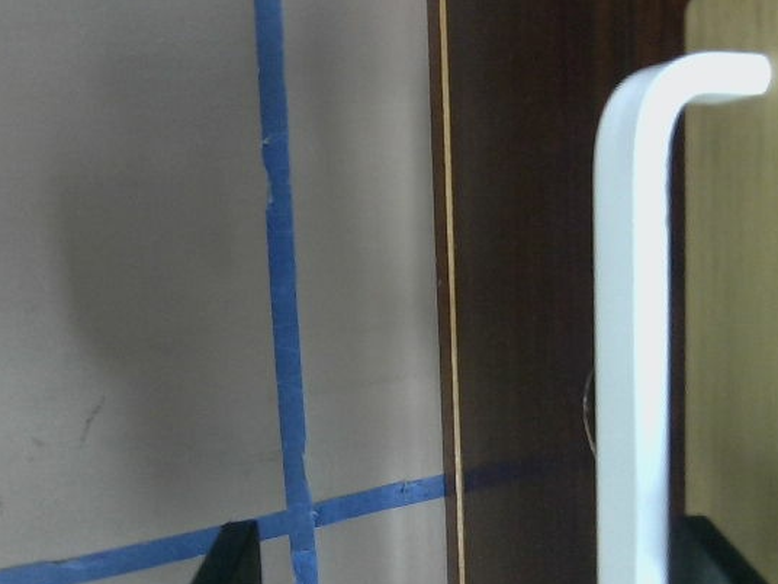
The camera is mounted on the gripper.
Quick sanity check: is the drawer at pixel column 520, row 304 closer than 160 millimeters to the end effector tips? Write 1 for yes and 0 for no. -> 1
